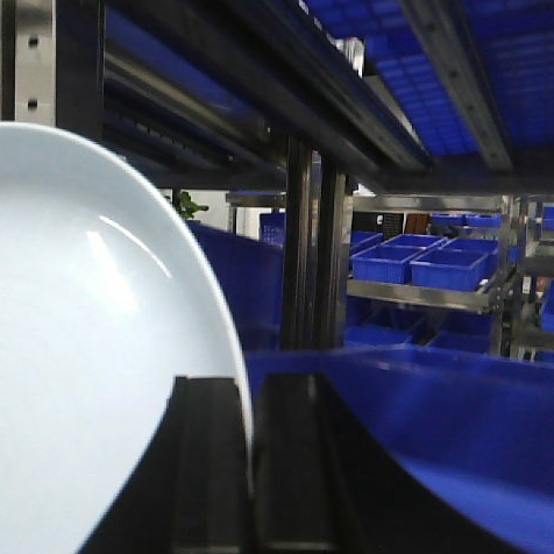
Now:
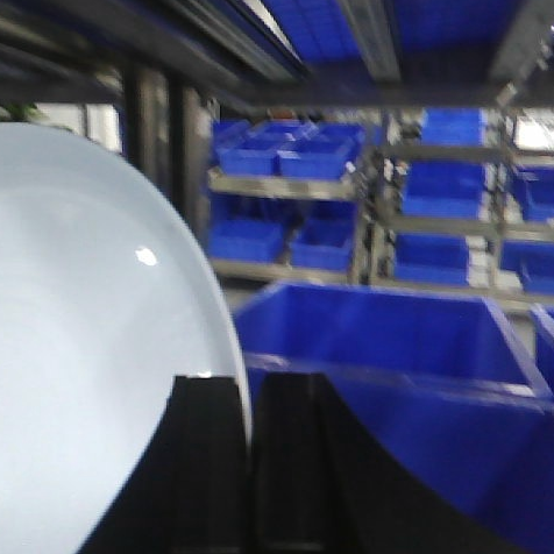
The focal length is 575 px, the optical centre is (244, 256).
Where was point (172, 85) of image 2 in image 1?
[327, 171]
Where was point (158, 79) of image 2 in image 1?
[316, 167]
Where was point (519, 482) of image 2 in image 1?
out of view
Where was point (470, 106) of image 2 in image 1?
out of view
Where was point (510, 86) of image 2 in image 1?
out of view
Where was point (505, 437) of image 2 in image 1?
out of view
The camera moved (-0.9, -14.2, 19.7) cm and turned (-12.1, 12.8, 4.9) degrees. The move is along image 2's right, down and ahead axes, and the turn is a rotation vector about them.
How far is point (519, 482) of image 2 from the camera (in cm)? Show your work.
In image 1: out of view, so can't triangulate
Depth ≈ 48.5 cm
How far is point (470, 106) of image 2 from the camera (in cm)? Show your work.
In image 1: out of view, so can't triangulate
Depth ≈ 80.7 cm
